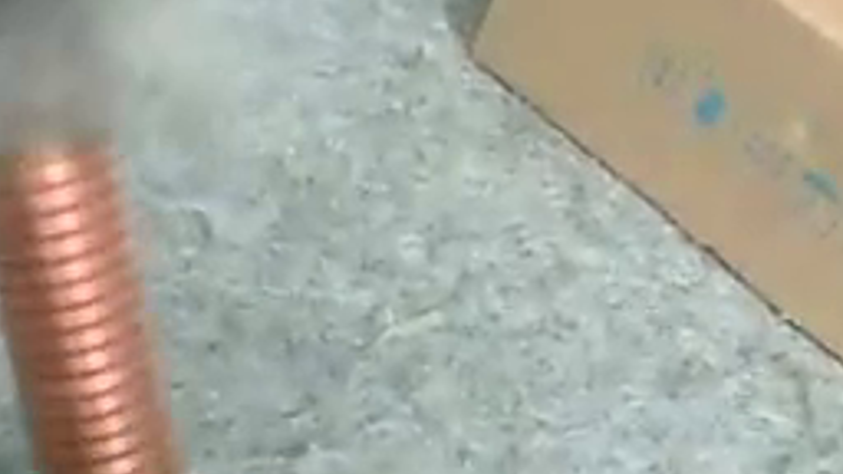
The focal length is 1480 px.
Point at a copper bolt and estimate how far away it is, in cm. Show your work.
Position in the image: (60, 258)
Edges: (10, 360), (148, 328)
Size in pixels = √((148 - 10)² + (360 - 328)²) = 142 px
Actual size ≈ 1.1 cm
Depth = focal length × actual size / size in pixels = 1480 × 1.1 / 142 = 11.5 cm
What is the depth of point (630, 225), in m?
0.27
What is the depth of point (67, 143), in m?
0.10
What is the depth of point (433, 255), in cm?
25.4
